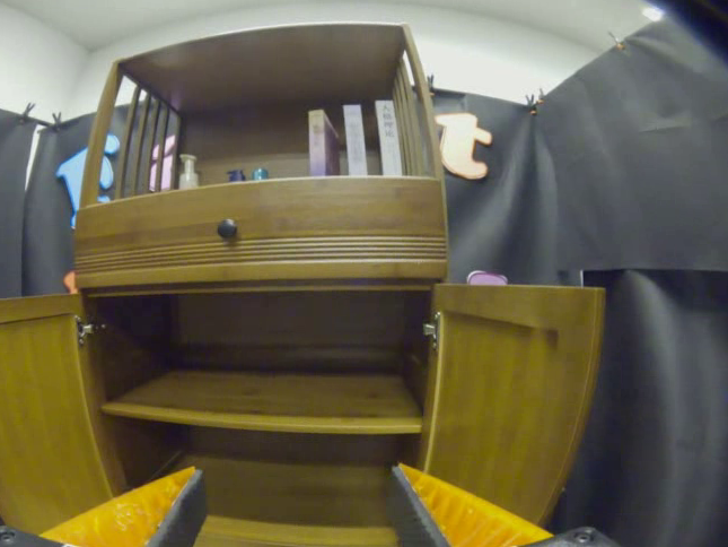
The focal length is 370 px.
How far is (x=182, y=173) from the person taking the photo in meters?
0.790

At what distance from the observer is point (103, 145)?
18.99 inches

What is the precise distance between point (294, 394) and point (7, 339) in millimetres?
476

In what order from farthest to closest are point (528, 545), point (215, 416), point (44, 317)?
1. point (215, 416)
2. point (44, 317)
3. point (528, 545)

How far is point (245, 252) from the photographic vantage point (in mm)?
440

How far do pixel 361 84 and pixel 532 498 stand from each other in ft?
2.950

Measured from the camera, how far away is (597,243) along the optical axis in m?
0.855

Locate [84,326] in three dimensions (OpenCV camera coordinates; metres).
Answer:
(-0.417, 0.073, 0.419)

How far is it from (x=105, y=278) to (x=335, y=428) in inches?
16.52

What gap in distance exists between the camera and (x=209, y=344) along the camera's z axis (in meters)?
0.779

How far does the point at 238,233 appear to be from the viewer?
0.443 meters

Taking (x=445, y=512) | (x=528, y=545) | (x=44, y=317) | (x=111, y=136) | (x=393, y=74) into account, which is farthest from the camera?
(x=111, y=136)

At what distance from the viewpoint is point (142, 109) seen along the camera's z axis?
624mm

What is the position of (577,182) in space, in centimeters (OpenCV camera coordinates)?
(66.7, -34.5, 94.9)

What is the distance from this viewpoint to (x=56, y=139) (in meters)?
0.873

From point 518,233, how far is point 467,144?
0.352 meters

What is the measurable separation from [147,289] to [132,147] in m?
0.453

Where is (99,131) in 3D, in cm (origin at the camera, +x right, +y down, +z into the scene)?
(-43.8, -31.7, 47.0)

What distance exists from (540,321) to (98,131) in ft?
2.318

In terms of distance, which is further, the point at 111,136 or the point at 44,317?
the point at 111,136

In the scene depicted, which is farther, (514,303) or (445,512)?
(514,303)

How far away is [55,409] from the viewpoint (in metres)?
0.327

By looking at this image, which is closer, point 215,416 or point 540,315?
point 540,315
